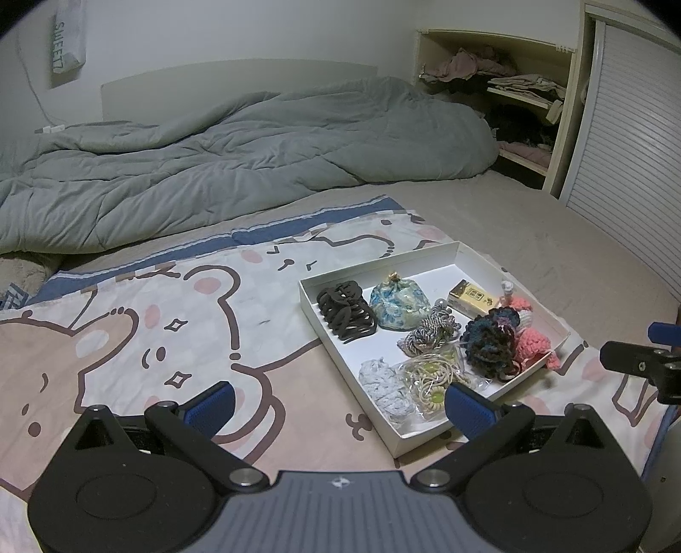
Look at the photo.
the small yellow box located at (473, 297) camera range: 17.9 inches.
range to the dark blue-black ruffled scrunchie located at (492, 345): 14.3 inches.
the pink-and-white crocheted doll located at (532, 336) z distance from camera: 14.6 inches.
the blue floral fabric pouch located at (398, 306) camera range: 17.0 inches.
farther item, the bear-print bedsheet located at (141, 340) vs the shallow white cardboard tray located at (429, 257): The shallow white cardboard tray.
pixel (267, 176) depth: 28.5 inches.
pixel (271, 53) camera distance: 35.5 inches.
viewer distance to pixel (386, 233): 24.9 inches.
